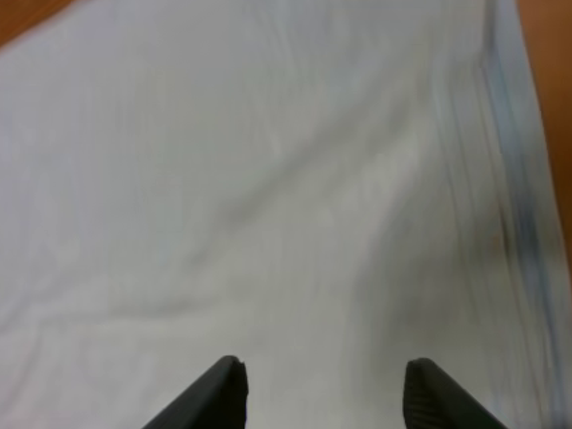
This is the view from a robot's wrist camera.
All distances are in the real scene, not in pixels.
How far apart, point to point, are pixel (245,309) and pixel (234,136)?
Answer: 8.0 cm
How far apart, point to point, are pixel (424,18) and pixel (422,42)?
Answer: 0.8 cm
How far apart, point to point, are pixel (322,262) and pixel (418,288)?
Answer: 4.2 cm
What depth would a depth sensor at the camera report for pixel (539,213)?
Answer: 14.8 cm
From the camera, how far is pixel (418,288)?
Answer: 17.2 cm
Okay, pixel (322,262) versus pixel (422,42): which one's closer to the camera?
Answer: pixel (422,42)
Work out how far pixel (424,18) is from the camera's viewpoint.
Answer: 14.9 cm
